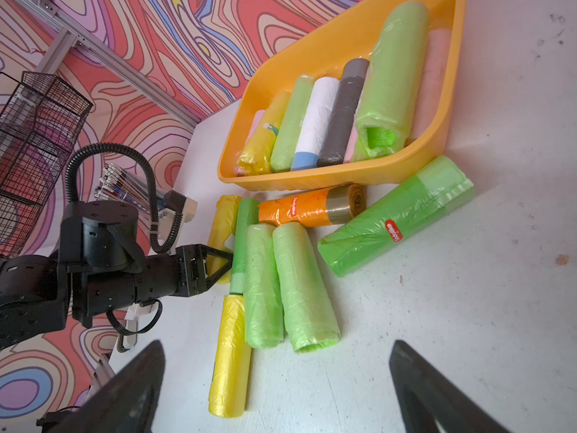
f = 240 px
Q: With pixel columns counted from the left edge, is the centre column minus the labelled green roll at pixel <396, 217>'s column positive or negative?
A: Negative
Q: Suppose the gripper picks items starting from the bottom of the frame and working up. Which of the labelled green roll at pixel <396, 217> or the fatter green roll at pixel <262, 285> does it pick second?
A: The labelled green roll
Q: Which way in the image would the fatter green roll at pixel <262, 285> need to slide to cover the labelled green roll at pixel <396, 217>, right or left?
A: Right
